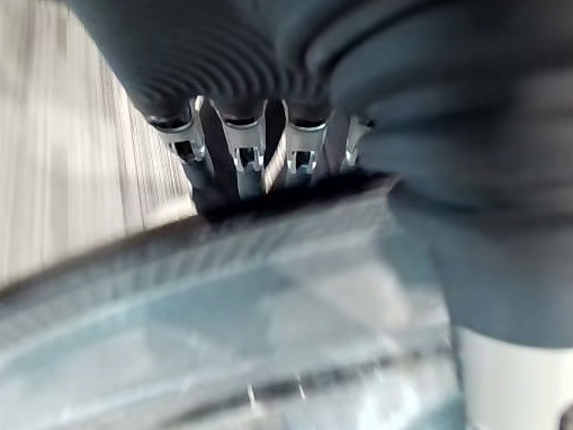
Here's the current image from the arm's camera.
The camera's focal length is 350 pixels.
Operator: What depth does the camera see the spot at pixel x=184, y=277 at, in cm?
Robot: 18.7
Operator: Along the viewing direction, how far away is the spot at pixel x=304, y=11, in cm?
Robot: 5.7
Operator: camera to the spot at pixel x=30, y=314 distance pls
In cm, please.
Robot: 19.4
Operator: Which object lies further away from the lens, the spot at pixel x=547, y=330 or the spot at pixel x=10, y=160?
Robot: spot at pixel x=10, y=160
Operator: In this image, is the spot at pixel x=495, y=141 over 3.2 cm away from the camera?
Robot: yes
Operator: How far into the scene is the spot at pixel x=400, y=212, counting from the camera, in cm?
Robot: 7.1
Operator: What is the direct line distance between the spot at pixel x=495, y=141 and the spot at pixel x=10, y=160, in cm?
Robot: 74.8
